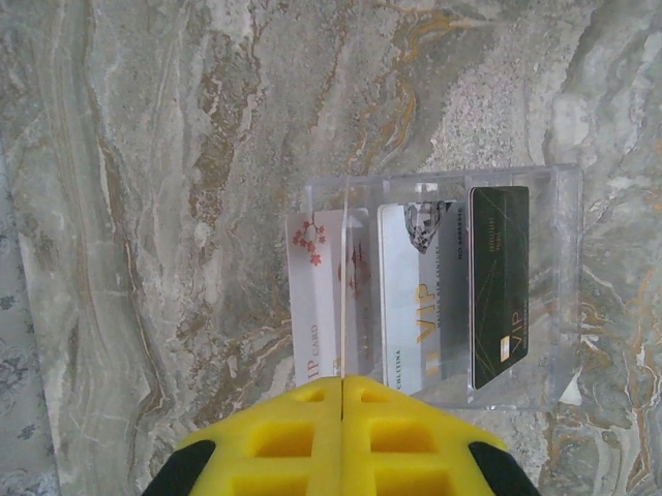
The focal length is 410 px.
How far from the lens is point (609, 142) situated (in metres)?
0.19

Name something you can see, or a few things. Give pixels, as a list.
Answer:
- clear tray (553, 258)

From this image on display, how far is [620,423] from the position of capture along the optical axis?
0.20 meters

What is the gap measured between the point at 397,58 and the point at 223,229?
0.15 metres

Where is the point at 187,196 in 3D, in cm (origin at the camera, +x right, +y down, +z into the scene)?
(-10.1, -3.5, 27.5)

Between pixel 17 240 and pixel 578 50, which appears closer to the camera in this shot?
pixel 578 50

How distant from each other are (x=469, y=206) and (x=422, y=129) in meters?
0.07

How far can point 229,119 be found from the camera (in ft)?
0.84

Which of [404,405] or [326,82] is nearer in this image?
[404,405]

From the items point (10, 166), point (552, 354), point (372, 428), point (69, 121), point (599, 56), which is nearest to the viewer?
point (372, 428)

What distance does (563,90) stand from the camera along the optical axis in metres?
0.19

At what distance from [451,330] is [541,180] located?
0.282ft

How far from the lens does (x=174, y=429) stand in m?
0.31

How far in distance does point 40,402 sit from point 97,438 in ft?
0.22

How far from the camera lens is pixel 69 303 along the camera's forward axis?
33.0cm

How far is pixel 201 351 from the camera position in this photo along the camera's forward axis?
11.37 inches

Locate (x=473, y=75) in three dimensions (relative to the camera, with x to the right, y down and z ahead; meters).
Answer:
(0.070, -0.088, 0.205)

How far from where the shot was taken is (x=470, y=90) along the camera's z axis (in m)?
0.21
